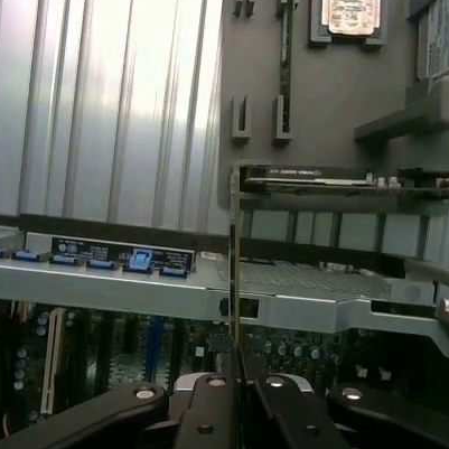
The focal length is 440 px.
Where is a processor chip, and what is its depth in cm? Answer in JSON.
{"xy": [351, 3], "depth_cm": 36.7}
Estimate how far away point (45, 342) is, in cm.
36.8
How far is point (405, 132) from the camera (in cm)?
31.6
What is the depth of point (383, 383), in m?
0.372
